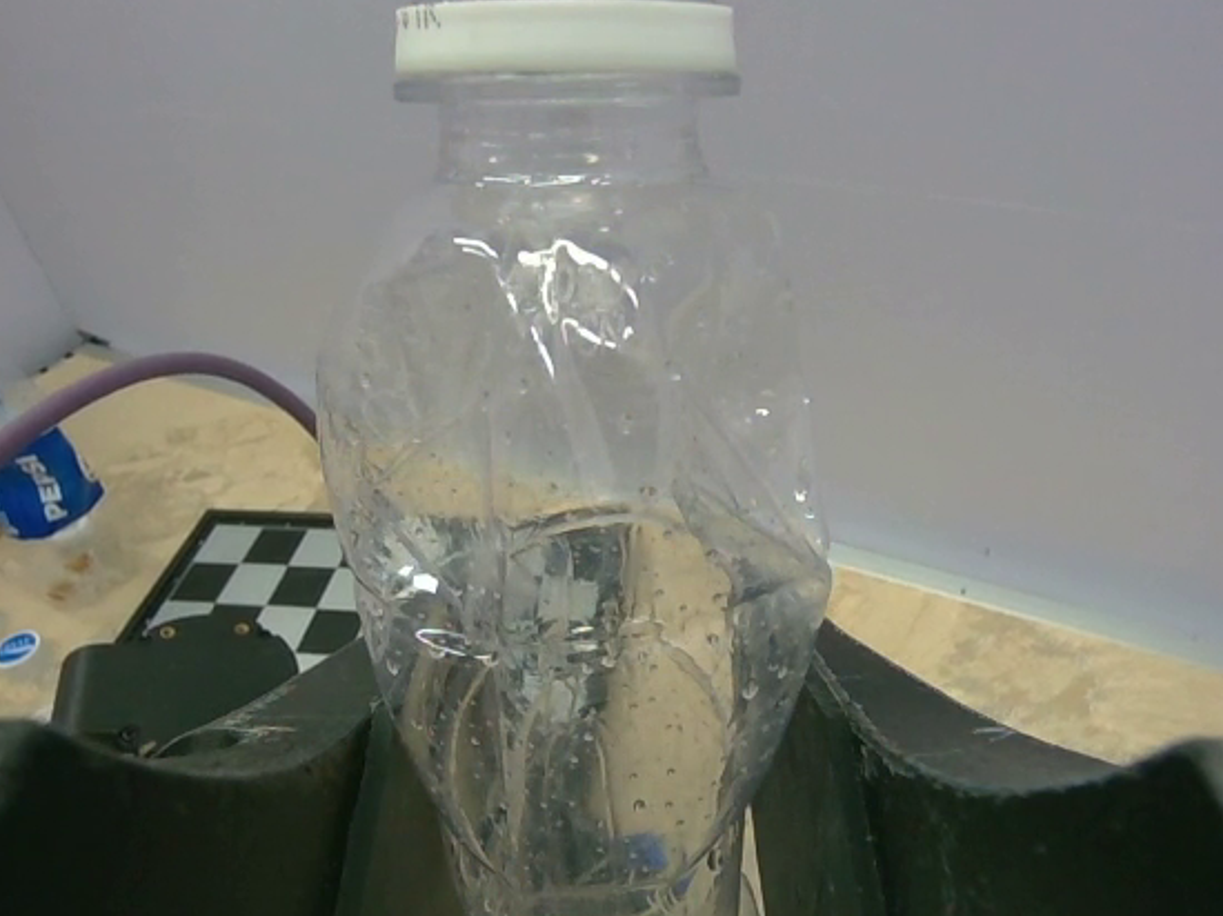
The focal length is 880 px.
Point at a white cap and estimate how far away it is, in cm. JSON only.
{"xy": [523, 36], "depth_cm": 8.0}
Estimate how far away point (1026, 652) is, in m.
0.512
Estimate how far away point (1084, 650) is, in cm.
51.0
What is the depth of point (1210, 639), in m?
0.516
